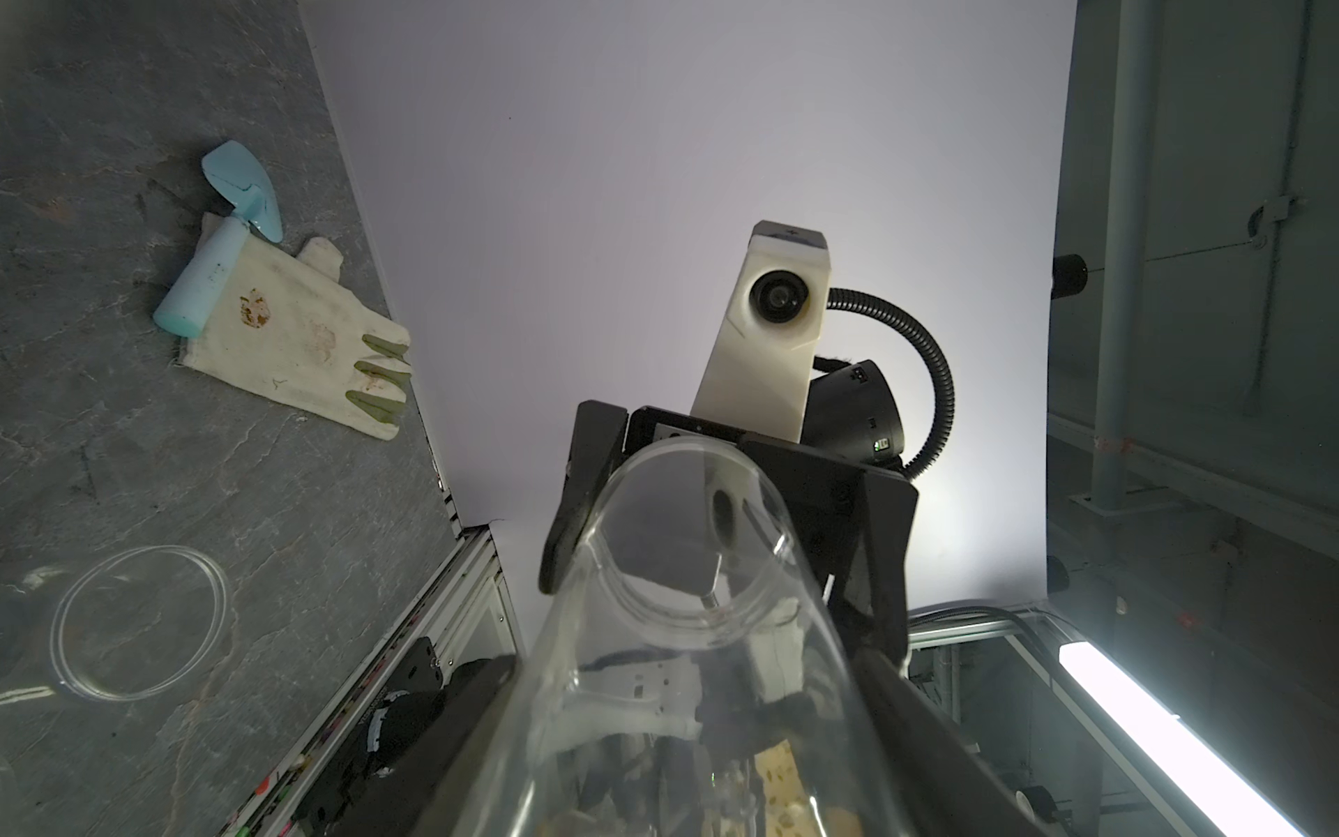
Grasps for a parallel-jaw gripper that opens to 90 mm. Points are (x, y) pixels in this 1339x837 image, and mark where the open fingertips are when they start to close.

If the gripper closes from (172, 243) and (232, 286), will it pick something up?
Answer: Yes

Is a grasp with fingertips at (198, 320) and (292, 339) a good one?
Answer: No

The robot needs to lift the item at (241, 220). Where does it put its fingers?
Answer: [[190, 206], [248, 262]]

